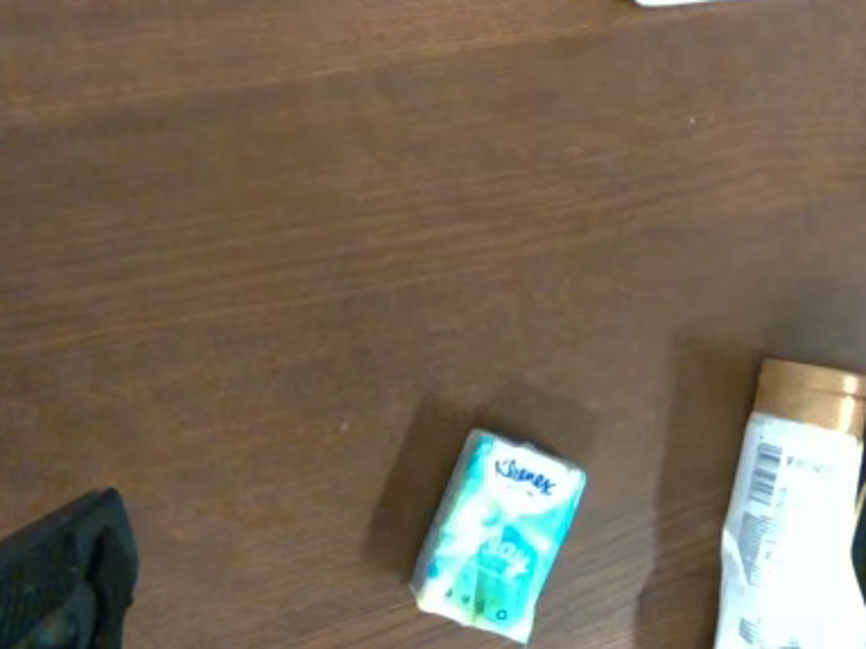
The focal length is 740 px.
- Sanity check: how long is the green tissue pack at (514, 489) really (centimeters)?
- 7.7cm
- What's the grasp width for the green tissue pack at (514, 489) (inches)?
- 2.1in
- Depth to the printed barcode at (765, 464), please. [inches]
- 13.2in
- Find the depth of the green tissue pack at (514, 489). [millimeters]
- 309mm
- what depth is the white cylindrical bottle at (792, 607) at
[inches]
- 12.7in
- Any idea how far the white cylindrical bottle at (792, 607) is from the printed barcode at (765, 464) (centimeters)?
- 6.2cm
